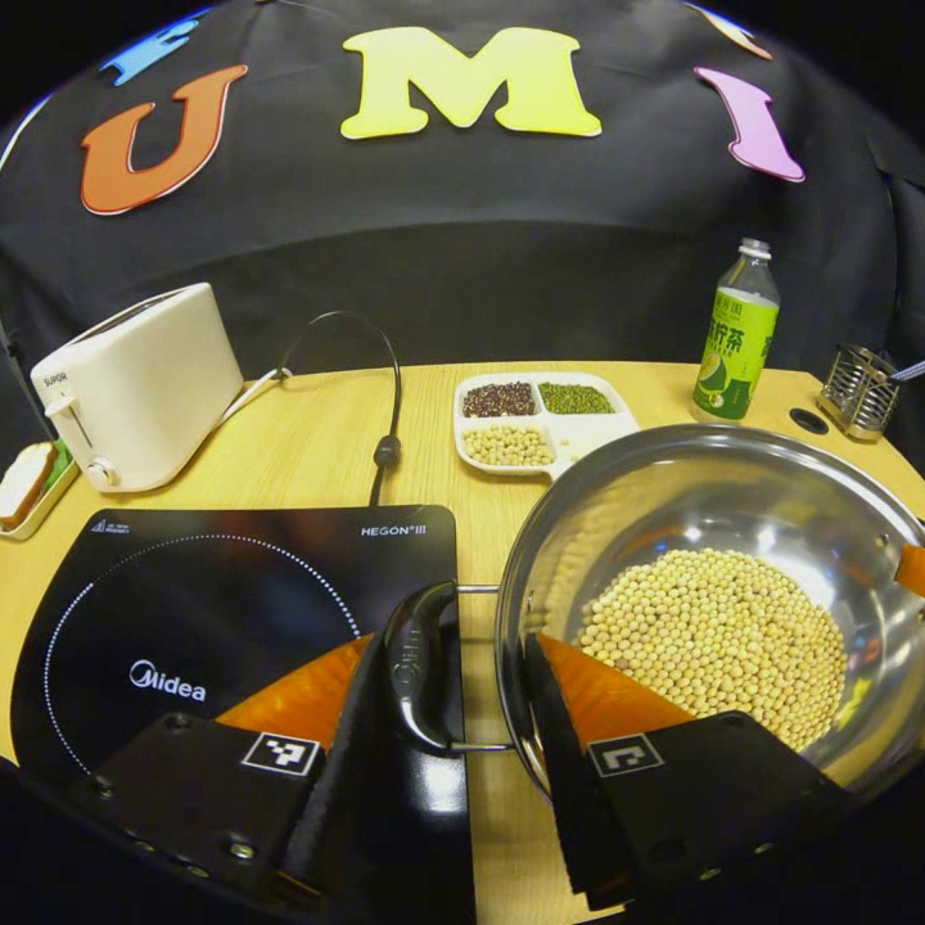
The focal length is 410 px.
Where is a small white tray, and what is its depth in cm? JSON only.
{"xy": [576, 432], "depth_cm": 29.4}
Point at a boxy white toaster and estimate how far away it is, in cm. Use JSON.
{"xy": [136, 383], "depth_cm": 23.8}
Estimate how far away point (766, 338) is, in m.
0.25
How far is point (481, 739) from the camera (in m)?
0.14
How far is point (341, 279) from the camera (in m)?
0.47
